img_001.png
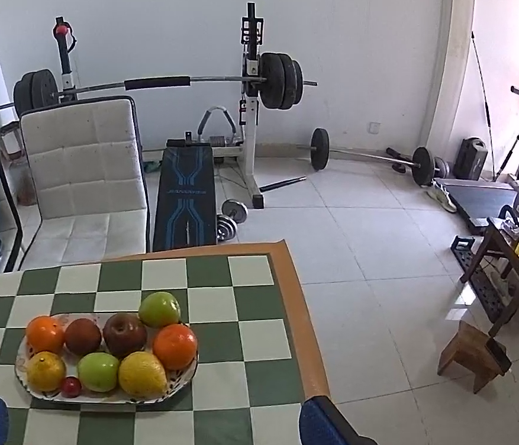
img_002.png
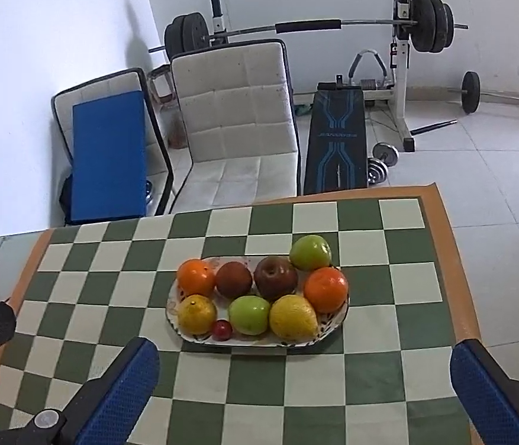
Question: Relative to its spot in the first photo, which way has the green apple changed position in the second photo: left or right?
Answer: Right

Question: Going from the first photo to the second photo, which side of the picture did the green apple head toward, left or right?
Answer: Right

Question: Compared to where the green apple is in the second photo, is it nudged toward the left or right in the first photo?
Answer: Left

